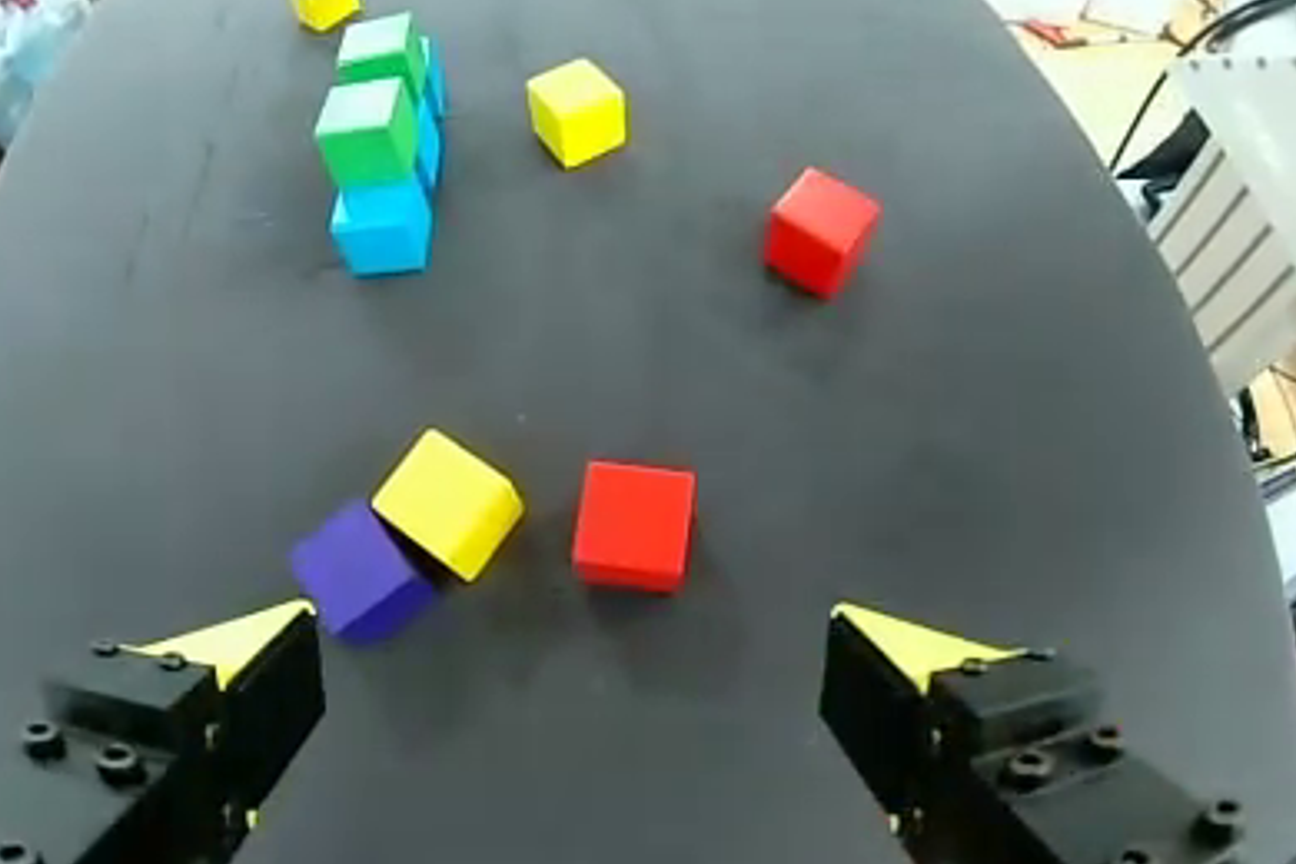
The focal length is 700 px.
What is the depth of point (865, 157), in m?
0.283
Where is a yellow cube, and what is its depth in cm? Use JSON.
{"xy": [440, 496], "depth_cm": 19.6}
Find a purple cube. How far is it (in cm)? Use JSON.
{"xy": [350, 563], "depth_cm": 18.9}
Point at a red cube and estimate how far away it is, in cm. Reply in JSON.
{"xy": [822, 220], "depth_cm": 23.1}
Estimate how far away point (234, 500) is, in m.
0.233
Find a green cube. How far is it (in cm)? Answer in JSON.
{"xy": [363, 127], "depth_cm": 23.4}
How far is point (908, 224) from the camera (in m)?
0.264
